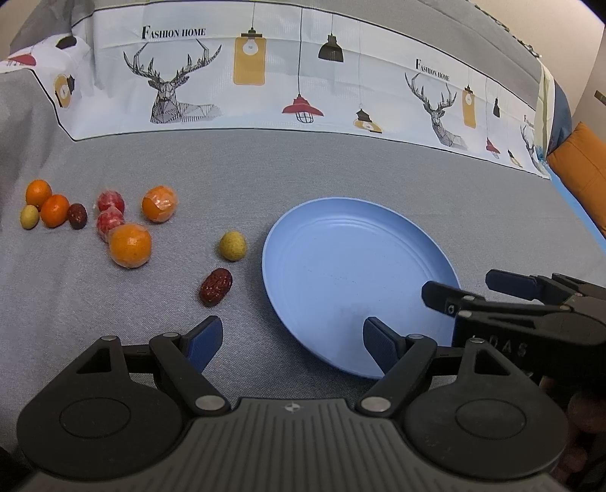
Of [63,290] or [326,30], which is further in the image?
[326,30]

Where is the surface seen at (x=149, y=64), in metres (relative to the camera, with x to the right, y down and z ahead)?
(-0.279, -0.362, 0.394)

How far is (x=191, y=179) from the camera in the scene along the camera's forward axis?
0.32 meters

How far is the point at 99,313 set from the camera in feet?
0.62

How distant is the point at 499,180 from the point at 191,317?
72.5 cm

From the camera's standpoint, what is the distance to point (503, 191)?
0.51 m

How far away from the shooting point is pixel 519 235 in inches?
16.04

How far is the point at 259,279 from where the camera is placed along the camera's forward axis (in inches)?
9.80

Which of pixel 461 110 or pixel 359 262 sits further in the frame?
pixel 461 110

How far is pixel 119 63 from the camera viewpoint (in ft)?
1.20

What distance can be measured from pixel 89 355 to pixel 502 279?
281 mm

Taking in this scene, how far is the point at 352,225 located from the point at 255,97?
0.33 meters

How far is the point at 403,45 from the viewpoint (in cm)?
50.5

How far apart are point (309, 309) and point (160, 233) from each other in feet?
0.54

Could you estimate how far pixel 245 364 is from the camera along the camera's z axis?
196 mm

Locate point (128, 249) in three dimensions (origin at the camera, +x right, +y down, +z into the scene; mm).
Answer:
(-139, -3, 206)

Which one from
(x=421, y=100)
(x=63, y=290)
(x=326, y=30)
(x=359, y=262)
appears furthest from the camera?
(x=421, y=100)

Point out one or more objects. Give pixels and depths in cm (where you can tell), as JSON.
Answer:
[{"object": "round blue plastic plate", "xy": [356, 242], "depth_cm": 29.8}, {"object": "wrinkly red date", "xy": [216, 287], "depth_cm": 21.7}, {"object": "grey cloth", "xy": [341, 182], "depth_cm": 37.7}, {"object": "small yellow-green ball", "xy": [29, 217]}, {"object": "dark red date", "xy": [77, 216], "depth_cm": 22.9}]
